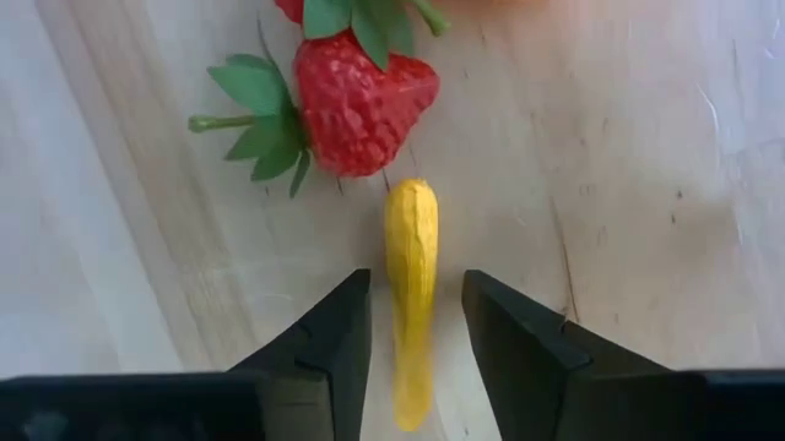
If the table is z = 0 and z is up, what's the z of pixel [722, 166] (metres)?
0.000 metres.
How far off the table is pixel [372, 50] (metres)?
0.026 metres.
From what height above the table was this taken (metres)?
0.108 metres.
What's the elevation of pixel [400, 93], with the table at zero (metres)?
0.022 metres.
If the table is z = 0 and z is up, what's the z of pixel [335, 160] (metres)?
0.025 metres.
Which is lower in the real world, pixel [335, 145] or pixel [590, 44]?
Pixel [590, 44].
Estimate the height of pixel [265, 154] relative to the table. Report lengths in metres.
0.024 metres.
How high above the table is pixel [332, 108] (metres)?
0.030 metres.
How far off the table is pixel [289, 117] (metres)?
0.024 metres.
